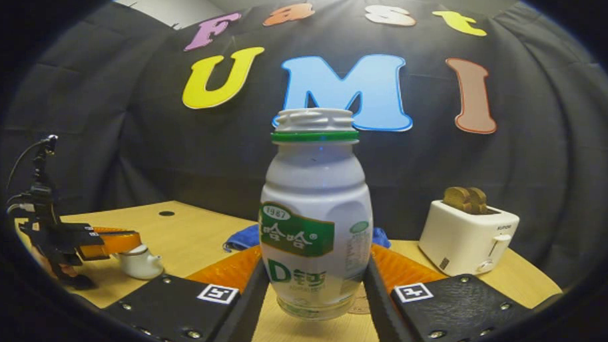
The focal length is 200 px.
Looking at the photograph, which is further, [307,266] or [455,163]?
[455,163]

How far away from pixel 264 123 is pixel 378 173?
359 millimetres

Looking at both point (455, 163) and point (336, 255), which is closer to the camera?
point (336, 255)

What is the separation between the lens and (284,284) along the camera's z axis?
0.097 meters

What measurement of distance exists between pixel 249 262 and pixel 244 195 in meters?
0.537

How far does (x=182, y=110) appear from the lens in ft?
2.008

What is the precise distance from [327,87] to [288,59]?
0.570 feet

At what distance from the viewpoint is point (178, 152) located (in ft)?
2.087

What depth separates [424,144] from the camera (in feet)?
1.469

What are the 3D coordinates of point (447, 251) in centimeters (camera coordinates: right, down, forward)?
(28.2, 17.4, 28.0)

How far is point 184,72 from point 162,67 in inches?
5.65

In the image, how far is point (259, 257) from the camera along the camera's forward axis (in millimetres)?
116

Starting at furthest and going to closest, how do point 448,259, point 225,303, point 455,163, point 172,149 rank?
point 172,149 → point 455,163 → point 448,259 → point 225,303

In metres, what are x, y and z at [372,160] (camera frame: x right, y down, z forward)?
(0.173, -0.033, 0.491)

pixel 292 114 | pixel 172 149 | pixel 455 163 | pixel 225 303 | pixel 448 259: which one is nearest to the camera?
pixel 225 303

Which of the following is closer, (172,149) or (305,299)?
(305,299)

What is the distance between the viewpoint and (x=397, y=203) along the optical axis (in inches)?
19.00

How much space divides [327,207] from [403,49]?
0.627 metres

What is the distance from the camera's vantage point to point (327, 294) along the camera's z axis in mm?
94

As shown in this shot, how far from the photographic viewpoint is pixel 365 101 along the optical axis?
18.80 inches

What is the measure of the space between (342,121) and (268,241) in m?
0.074

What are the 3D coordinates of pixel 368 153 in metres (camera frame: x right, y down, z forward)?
(0.163, -0.052, 0.492)

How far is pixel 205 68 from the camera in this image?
59.2 centimetres
